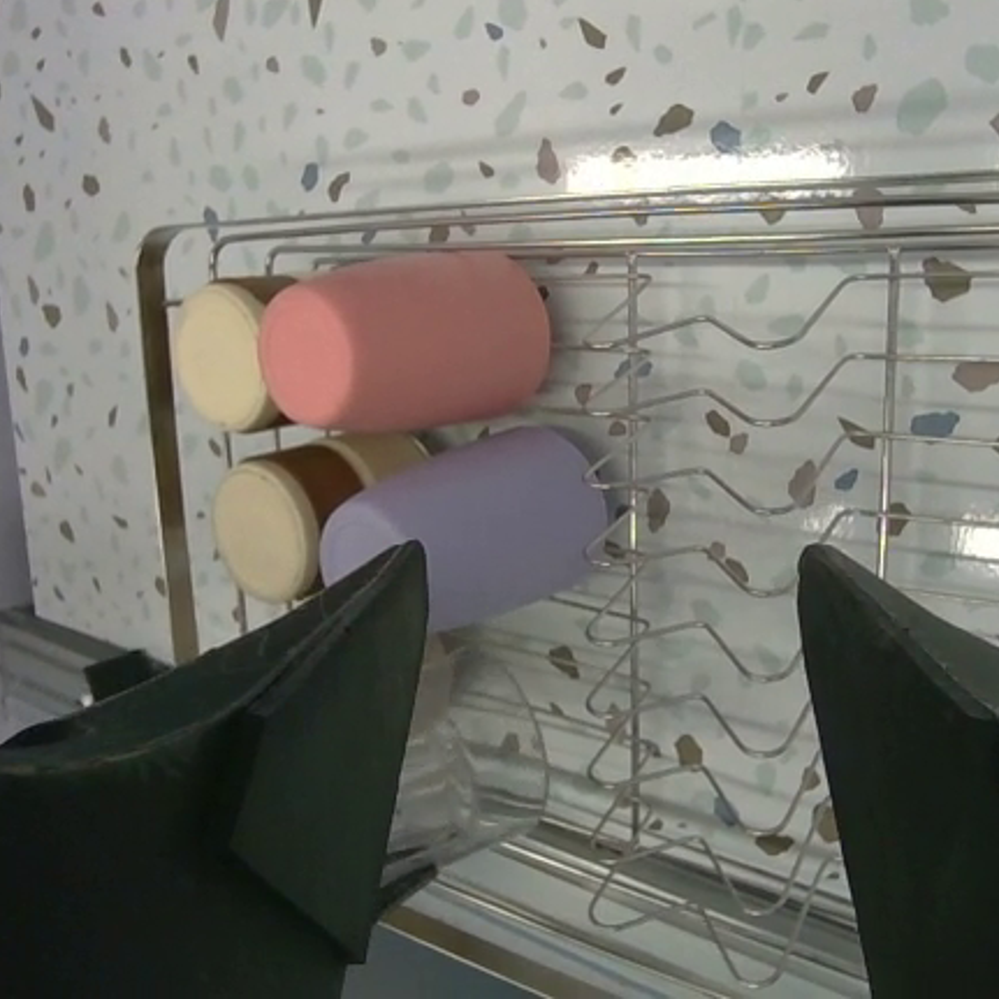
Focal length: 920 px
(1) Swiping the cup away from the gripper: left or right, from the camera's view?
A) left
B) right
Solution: A)
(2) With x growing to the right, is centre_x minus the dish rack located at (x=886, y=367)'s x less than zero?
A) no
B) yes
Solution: B)
